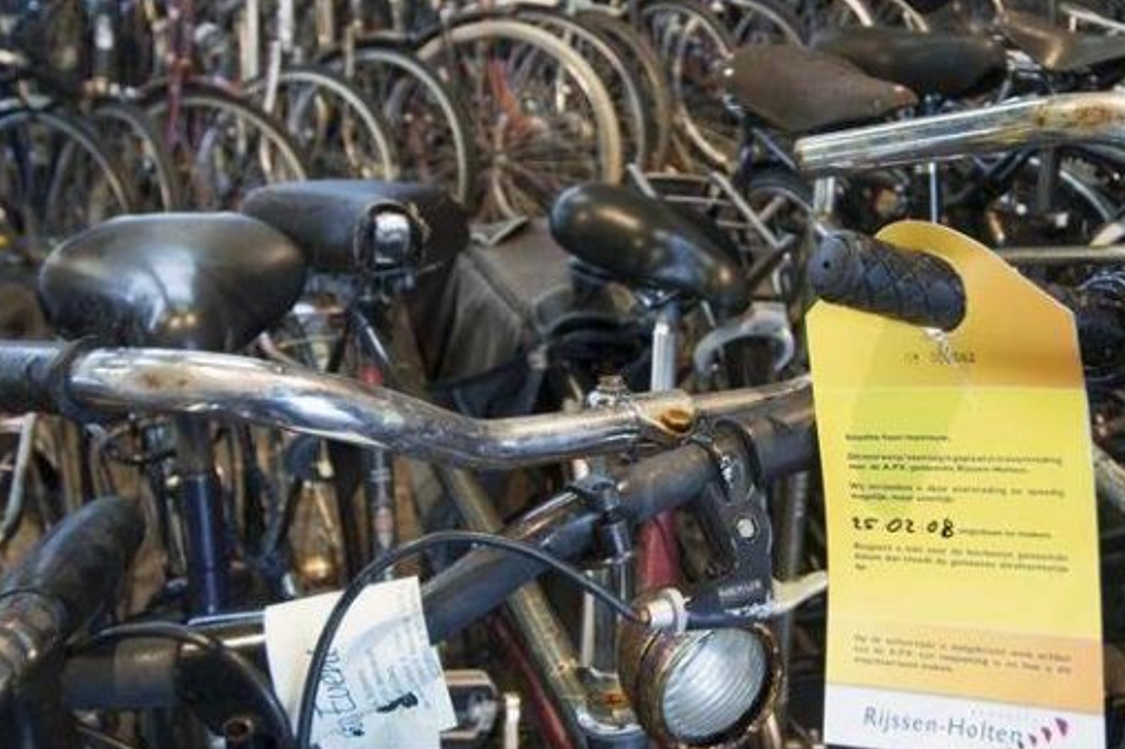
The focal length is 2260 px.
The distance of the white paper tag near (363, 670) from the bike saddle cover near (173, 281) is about 19 inches.
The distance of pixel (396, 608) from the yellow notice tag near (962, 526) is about 11 inches.
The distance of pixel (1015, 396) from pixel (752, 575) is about 7 inches.
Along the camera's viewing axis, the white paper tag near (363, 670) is 45 inches out.
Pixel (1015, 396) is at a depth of 43 inches.
